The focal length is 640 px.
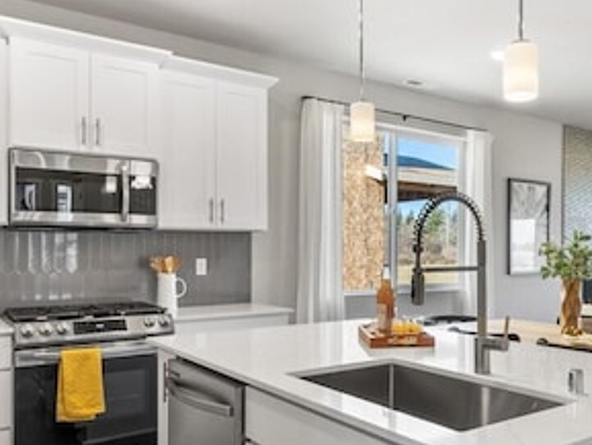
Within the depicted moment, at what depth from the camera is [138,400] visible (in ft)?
11.8

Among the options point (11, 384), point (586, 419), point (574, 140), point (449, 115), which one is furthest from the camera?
point (574, 140)

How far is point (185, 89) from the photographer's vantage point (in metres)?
4.13

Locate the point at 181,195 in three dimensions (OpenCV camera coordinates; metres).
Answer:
(-0.68, -0.16, 4.11)

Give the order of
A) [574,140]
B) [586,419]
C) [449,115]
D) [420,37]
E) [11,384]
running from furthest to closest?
[574,140] → [449,115] → [420,37] → [11,384] → [586,419]

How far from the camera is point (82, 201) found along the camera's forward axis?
3.75 meters

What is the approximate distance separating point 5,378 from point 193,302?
53.3 inches

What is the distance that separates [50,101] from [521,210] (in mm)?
4484

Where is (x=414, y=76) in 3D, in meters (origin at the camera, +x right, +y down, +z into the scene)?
(0.98, -1.18, 5.11)

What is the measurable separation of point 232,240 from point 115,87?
1304 mm

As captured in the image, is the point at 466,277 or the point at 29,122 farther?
the point at 466,277

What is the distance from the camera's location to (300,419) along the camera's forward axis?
1.72 m

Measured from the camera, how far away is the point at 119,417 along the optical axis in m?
3.52

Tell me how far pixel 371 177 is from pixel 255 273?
1.37 metres

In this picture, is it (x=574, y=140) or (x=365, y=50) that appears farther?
(x=574, y=140)

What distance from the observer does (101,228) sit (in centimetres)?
398

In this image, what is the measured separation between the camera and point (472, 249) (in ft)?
19.6

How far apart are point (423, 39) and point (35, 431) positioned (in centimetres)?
319

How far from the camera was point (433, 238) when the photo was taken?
5.79 metres

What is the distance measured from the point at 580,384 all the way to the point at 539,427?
0.39 m

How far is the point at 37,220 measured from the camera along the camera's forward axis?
3.62 metres

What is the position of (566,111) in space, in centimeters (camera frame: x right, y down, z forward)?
(276, -113, 616)

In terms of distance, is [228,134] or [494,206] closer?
[228,134]
